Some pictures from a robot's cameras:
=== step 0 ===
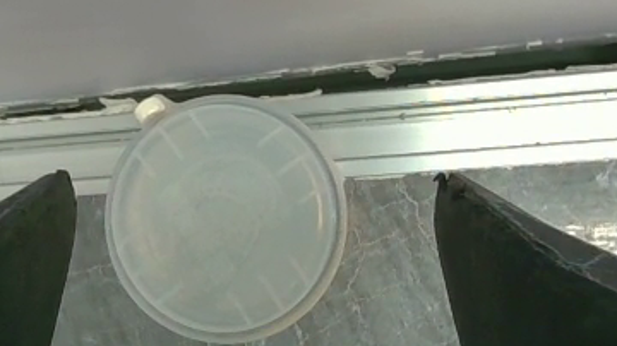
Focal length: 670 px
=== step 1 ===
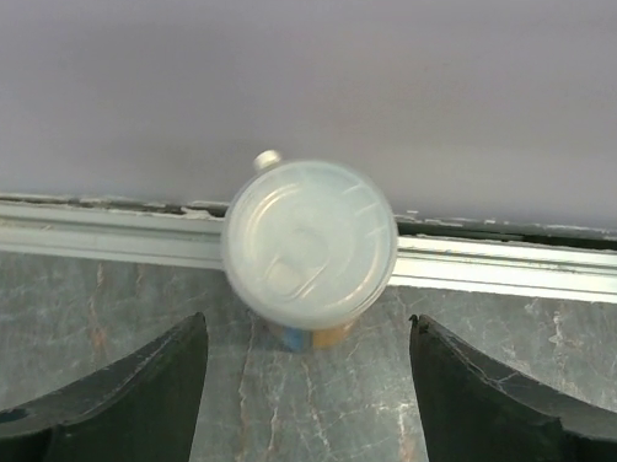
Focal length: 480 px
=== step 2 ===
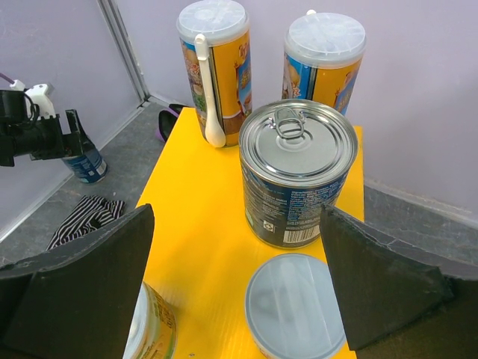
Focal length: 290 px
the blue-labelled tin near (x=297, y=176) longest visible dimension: 13 cm
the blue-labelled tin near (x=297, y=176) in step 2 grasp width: 8 cm
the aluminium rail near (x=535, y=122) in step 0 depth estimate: 35 cm
